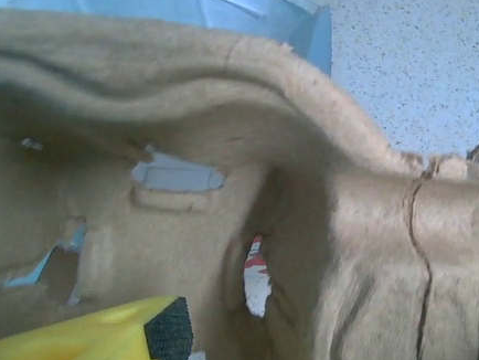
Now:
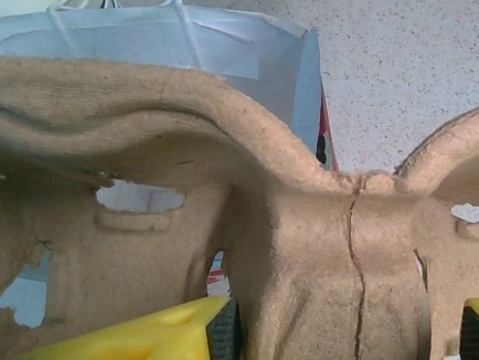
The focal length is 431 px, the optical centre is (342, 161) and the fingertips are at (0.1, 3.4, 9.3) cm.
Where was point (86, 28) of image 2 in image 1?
out of view
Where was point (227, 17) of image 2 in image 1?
out of view
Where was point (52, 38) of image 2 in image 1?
out of view
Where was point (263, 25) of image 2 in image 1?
[277, 1]
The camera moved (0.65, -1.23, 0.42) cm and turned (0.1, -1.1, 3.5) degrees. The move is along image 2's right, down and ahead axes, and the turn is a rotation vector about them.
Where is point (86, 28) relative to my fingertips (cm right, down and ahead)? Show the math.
Match in image 1: out of view, so can't triangulate
Estimated depth ~ 24.5 cm
Right of the camera ~ -14.7 cm
Down from the camera ~ -7.7 cm
From the fingertips = (right, down, depth) - fingertips = (-14.7, -7.7, 24.5) - (0.1, 3.4, 9.3) = (-14.8, -11.1, 15.2) cm
Between the fingers? no
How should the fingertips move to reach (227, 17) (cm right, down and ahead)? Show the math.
Match in image 1: out of view, so can't triangulate
Estimated depth ~ 23.6 cm
Right of the camera = (x - centre x) * depth / focal length = (227 - 342) * 23.6 / 431 = -6.3 cm
Down from the camera = (y - centre y) * depth / focal length = (17 - 161) * 23.6 / 431 = -7.9 cm
From the fingertips = (right, down, depth) - fingertips = (-6.3, -7.9, 23.6) - (0.1, 3.4, 9.3) = (-6.4, -11.3, 14.3) cm
Between the fingers? no
